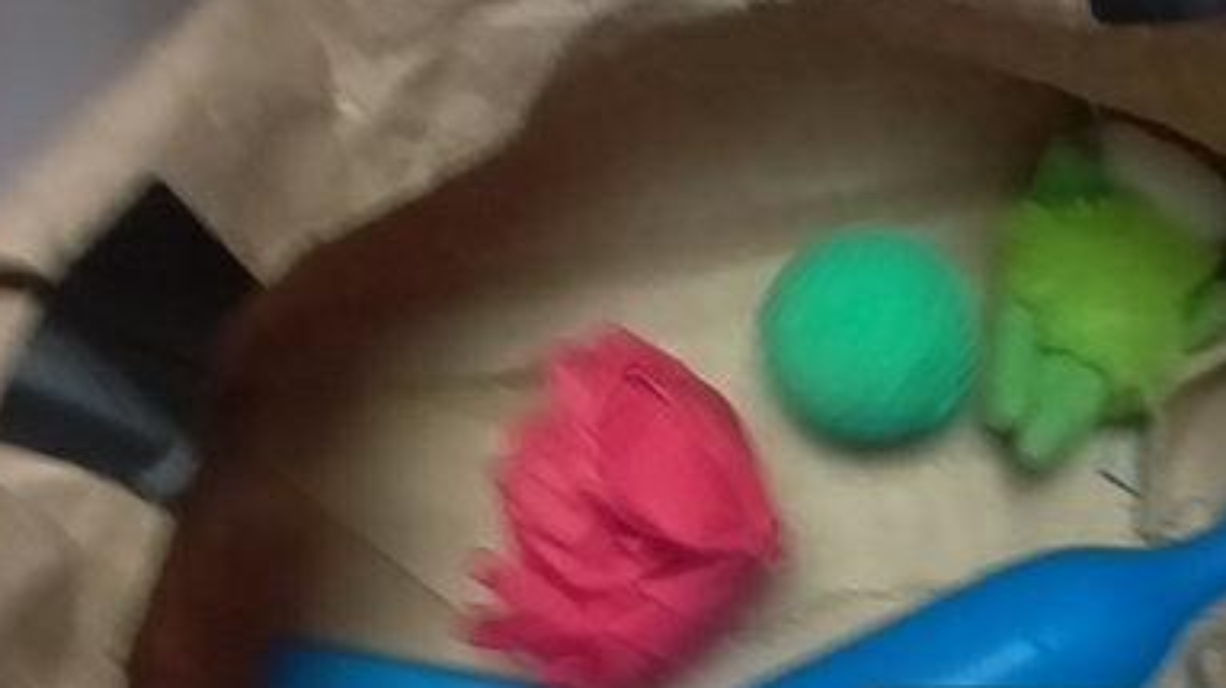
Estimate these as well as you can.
* **range to the red paper @ (x=629, y=484):** 17.3 centimeters.
* **the green ball @ (x=869, y=340) z-depth:** 18.7 centimeters.
* **the green ball @ (x=869, y=340) breadth:** 3.9 centimeters.
* **line length the green ball @ (x=869, y=340) to the red paper @ (x=629, y=484):** 5.0 centimeters.
